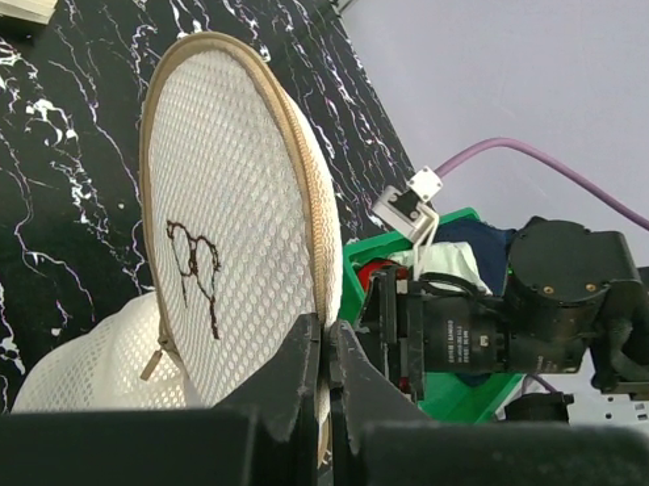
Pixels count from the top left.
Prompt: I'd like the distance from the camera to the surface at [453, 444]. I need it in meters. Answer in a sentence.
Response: The surface at [453, 444] sits 0.034 m from the camera.

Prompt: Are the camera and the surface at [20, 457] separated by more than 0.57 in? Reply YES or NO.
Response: YES.

